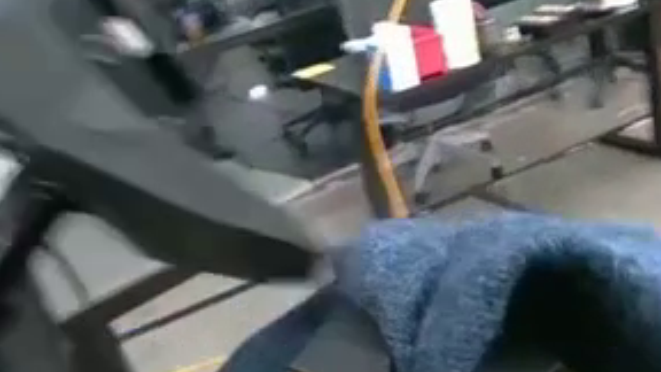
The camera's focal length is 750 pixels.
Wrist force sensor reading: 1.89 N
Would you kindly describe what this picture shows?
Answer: This is a blurry, tilted view of an indoor workspace, with blue fabric close to the camera and desks and chairs in the background.
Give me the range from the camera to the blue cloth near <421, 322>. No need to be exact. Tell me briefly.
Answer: Depth: 8 centimetres.
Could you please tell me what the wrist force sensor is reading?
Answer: The wrist force sensor is reading 1.89 N.
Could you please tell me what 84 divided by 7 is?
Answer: 84 divided by 7 is 12.
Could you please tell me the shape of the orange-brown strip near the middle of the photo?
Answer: It is long, thin and curved.
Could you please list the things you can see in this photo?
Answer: I can see a blue fabric item, a dark gripper part, office chairs, desks, a curved orange-brown strip, and some white, red and blue items on a surface.
